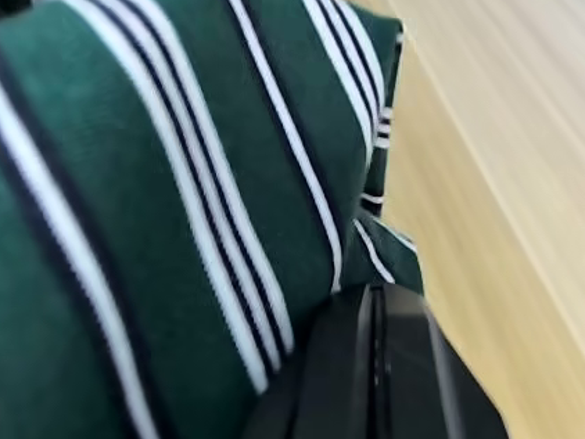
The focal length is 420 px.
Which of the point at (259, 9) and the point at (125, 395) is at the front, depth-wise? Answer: The point at (125, 395).
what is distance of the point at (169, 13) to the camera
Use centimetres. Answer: 8 cm.
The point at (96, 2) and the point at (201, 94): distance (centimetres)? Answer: 2 cm.
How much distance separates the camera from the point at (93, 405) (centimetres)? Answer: 7 cm.
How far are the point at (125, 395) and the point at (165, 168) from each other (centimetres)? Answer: 4 cm.
